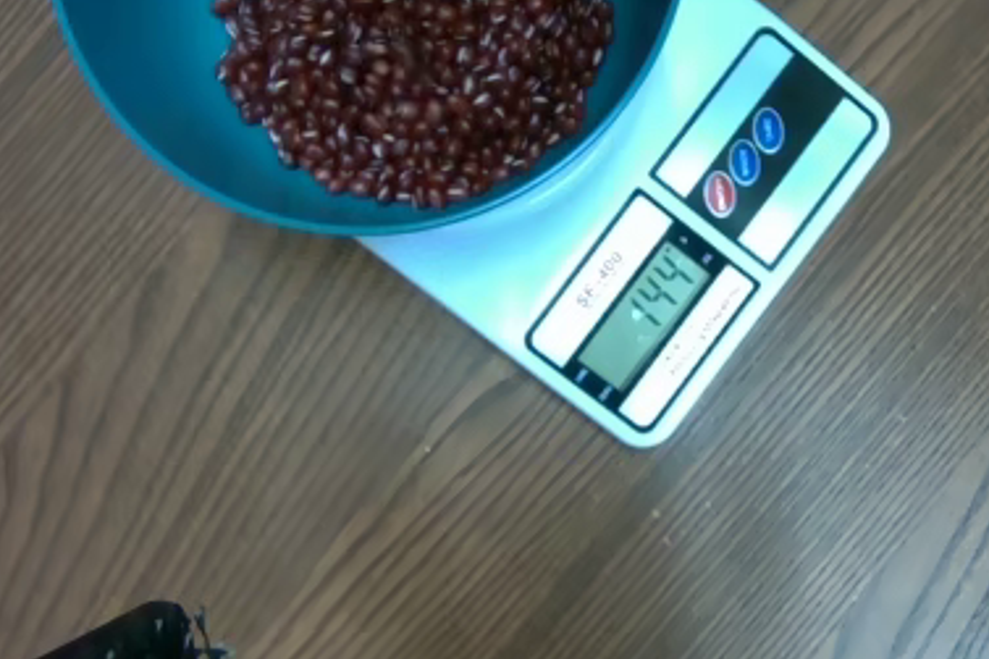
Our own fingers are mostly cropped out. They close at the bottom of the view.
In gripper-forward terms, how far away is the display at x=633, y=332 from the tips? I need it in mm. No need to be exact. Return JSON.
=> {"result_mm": 202}
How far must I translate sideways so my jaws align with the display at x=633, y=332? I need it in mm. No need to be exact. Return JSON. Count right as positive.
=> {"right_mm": 5}
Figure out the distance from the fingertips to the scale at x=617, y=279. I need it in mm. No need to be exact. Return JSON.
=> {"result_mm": 212}
